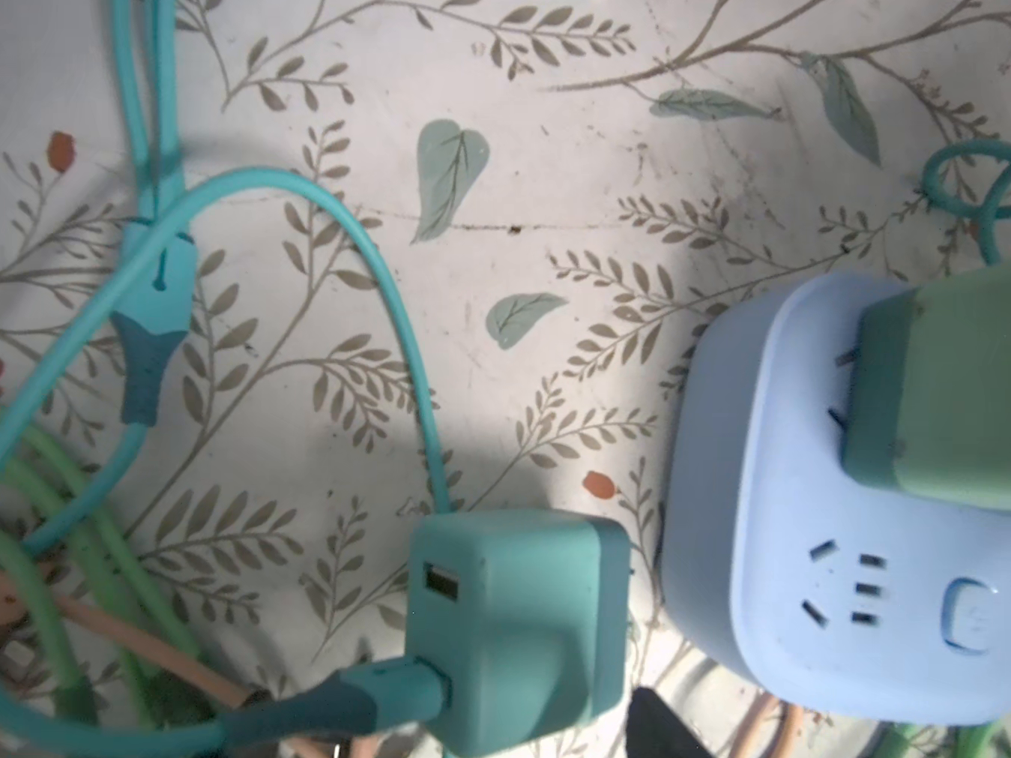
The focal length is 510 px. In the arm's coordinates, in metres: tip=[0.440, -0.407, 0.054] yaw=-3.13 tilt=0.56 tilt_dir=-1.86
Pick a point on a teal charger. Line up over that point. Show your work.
Teal charger: pixel (516, 626)
Going straight down, the gripper lands at: (445, 722)
Error right in the picture ≈ 0.011 m
Error up in the picture ≈ 0.017 m
Picture right, in the arm's axes = (cos(yaw), sin(yaw)) = (cos(-3.13), sin(-3.13)) = (-1.000, -0.012)
Picture up, in the arm's axes = (-sin(yaw), cos(yaw)) = (0.012, -1.000)
Move = error right × picture right + error up × picture up = 0.011 × (-1.000, -0.012) + 0.017 × (0.012, -1.000) = (-0.011, -0.017) m
Target = tip + move = (0.440, -0.407) + (-0.011, -0.017) = (0.429, -0.424) m
Length of the move = √((-0.011)² + (-0.017)²) = 0.02025 m
Already lined up (within 0.02 m)? 0.02025 ≥ 0.02, so no
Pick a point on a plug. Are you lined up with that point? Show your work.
Plug: pixel (151, 313)
Going straight down, the gripper lands at: (445, 722)
Error right in the picture ≈ -0.059 m
Error up in the picture ≈ 0.075 m
Picture right, in the arm's axes = (cos(yaw), sin(yaw)) = (cos(-3.13), sin(-3.13)) = (-1.000, -0.012)
Picture up, in the arm's axes = (-sin(yaw), cos(yaw)) = (0.012, -1.000)
Move = error right × picture right + error up × picture up = -0.059 × (-1.000, -0.012) + 0.075 × (0.012, -1.000) = (0.060, -0.074) m
Target = tip + move = (0.440, -0.407) + (0.060, -0.074) = (0.500, -0.481) m
Length of the move = √(0.060² + (-0.074)²) = 0.095 m
Lined up (within 0.02 m)? 0.095 ≥ 0.02, so no
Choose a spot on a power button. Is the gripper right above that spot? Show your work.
Power button: pixel (970, 594)
Going straight down, the gripper lands at: (445, 722)
Error right in the picture ≈ 0.131 m
Error up in the picture ≈ 0.014 m
Picture right, in the arm's axes = (cos(yaw), sin(yaw)) = (cos(-3.13), sin(-3.13)) = (-1.000, -0.012)
Picture up, in the arm's axes = (-sin(yaw), cos(yaw)) = (0.012, -1.000)
Move = error right × picture right + error up × picture up = 0.131 × (-1.000, -0.012) + 0.014 × (0.012, -1.000) = (-0.131, -0.016) m
Target = tip + move = (0.440, -0.407) + (-0.131, -0.016) = (0.309, -0.423) m
Length of the move = √((-0.131)² + (-0.016)²) = 0.132 m
Lined up (within 0.02 m)? 0.132 ≥ 0.02, so no
